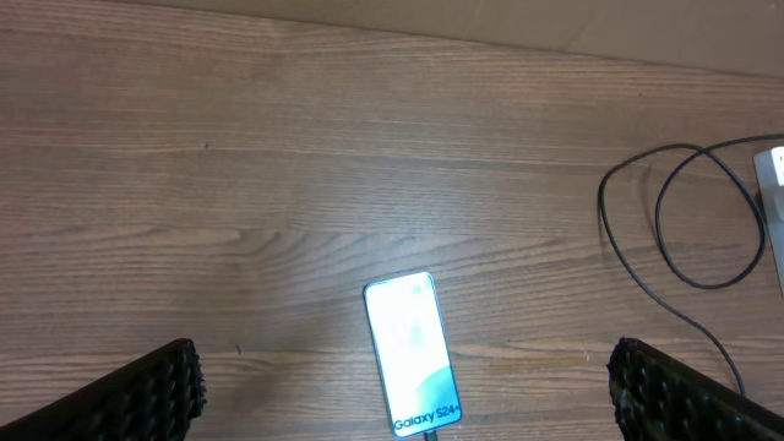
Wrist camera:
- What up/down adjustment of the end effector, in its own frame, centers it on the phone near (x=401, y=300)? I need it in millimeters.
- Down: 191 millimeters.
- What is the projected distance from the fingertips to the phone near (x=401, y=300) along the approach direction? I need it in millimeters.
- Approximately 274 millimeters.
